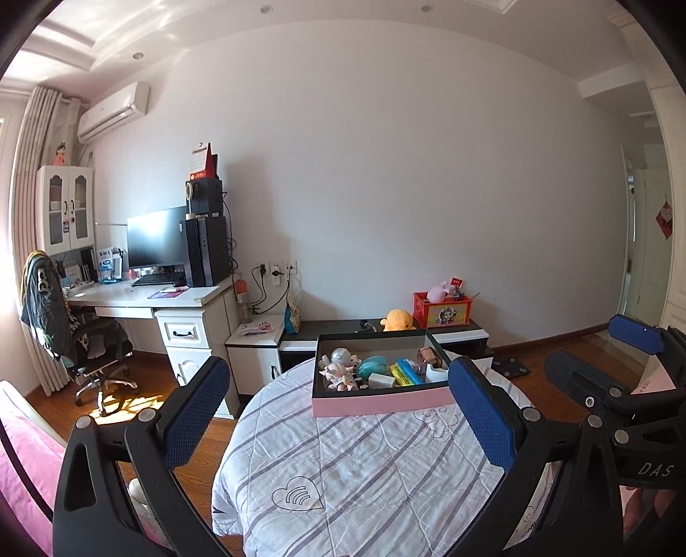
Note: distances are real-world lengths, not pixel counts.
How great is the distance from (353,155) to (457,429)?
4.946 ft

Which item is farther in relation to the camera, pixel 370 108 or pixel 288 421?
pixel 370 108

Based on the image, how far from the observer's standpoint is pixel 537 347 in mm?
1754

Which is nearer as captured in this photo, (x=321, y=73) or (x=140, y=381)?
(x=321, y=73)

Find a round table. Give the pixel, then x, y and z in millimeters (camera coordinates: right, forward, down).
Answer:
(343, 471), at (10, 309, 274)

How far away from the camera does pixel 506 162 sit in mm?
1462

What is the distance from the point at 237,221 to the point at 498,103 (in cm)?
207.5

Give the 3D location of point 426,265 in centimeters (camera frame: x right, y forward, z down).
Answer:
(57.6, 162.0, -10.3)

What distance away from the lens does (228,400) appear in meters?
1.261

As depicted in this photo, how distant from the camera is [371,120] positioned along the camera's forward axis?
1.420 m

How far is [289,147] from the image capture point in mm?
1455

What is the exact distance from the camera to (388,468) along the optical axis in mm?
310

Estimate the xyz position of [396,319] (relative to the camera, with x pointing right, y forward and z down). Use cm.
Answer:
(32.3, 139.5, 20.5)

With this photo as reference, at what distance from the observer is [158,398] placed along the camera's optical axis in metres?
1.358

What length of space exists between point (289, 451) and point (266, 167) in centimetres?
153.2

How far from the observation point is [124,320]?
5.667 ft

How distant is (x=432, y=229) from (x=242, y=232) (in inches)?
47.22

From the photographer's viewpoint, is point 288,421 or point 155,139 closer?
point 288,421
